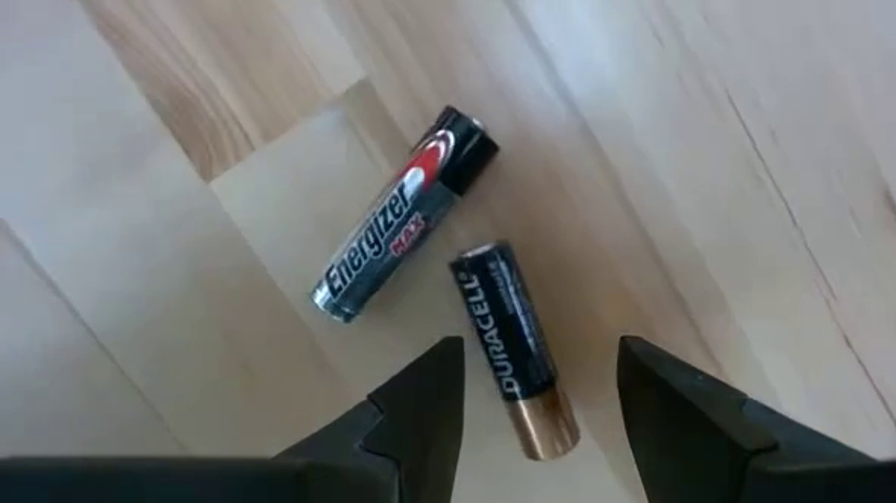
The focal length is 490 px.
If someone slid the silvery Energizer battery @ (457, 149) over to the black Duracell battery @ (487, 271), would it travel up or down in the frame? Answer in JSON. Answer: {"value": "down"}
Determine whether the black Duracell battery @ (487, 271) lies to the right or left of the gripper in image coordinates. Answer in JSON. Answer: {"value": "left"}
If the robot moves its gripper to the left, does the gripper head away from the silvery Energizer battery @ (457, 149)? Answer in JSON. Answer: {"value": false}
